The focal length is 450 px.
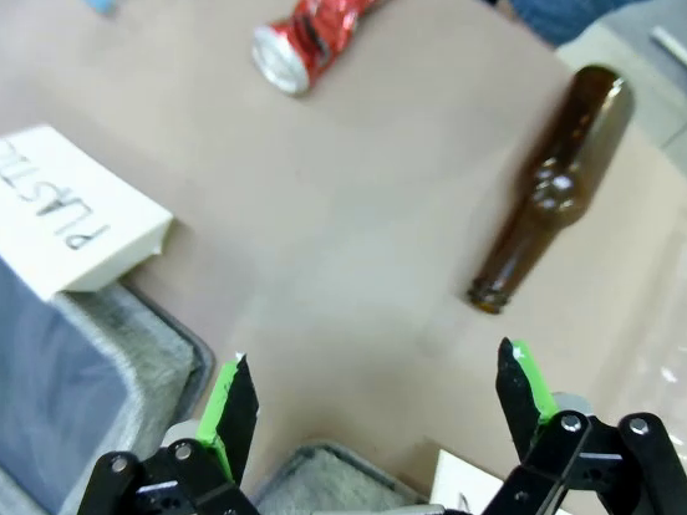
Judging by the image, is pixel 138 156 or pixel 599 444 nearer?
pixel 599 444

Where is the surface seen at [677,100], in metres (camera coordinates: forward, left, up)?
(1.449, -1.393, 0.658)

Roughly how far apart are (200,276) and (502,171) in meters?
0.217

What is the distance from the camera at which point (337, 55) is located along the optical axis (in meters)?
0.305

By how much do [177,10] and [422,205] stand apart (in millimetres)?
243

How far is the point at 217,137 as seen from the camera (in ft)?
0.966

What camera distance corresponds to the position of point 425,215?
11.63 inches

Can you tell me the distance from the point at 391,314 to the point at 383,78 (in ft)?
0.537

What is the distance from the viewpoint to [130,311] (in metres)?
0.239

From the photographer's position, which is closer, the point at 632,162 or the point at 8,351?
the point at 8,351

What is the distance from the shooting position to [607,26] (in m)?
1.464

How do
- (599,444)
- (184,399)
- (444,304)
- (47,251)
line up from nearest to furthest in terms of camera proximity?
(599,444)
(47,251)
(184,399)
(444,304)

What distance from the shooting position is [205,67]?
0.983 ft

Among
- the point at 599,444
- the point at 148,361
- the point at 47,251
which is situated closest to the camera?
the point at 599,444

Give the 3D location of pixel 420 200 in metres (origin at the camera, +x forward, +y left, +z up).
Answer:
(0.296, -0.051, 0.037)

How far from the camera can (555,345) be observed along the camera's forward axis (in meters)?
0.290

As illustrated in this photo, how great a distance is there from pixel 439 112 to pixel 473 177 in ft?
0.170

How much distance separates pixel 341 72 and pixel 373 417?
236 mm

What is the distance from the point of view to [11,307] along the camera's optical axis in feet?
0.883

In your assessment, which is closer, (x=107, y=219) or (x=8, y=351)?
(x=107, y=219)

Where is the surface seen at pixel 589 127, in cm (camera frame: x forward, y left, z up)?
(26.0, -16.1, 8.5)

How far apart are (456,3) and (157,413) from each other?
13.85 inches

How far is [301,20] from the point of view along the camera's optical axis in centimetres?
25.7
